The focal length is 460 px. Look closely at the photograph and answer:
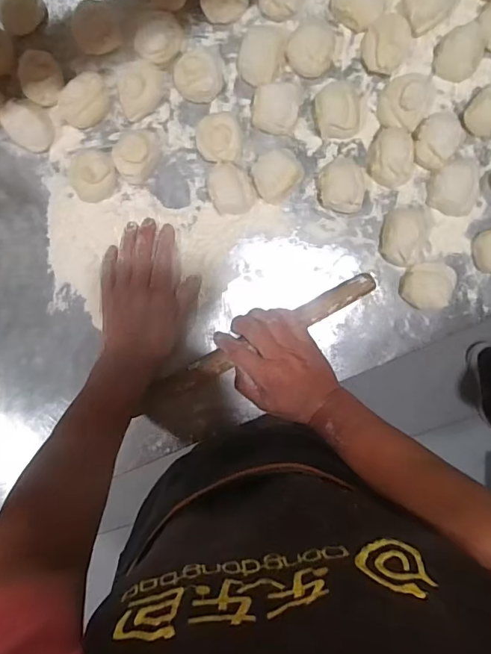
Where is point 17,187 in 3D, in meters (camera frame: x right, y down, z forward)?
(-0.266, -0.164, 0.521)

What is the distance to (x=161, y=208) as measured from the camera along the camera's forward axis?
1.730ft

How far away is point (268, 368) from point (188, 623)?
27.6cm

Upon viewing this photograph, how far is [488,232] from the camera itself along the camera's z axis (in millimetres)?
533

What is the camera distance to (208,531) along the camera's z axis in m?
0.348

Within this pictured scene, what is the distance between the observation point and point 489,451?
1360mm

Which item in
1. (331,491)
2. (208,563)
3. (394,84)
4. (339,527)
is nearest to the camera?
(208,563)

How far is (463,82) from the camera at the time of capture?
536 millimetres

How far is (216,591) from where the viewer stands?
0.880ft

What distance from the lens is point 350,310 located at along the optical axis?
54.9 centimetres

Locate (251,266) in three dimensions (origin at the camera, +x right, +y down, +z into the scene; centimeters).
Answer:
(0.6, -7.1, 54.1)

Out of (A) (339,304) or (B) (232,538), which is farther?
(A) (339,304)

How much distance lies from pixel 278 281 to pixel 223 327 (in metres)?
0.084

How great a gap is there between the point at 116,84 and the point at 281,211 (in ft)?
0.767

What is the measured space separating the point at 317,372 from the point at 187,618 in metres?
0.305

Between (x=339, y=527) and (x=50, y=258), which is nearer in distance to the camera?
(x=339, y=527)

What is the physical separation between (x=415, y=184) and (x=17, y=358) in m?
0.504

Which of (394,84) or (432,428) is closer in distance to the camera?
(394,84)

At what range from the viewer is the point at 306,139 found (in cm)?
53.3

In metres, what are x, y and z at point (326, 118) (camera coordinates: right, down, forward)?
(0.087, -0.226, 0.507)

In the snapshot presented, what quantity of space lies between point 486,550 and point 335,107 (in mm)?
430

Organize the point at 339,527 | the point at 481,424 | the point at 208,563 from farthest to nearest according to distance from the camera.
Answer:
the point at 481,424
the point at 339,527
the point at 208,563

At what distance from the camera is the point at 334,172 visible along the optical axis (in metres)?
0.511
